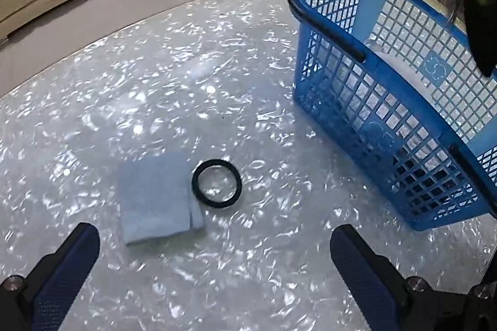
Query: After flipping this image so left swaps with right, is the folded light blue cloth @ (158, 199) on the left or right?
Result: Right
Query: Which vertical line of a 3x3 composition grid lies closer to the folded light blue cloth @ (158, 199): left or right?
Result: Left
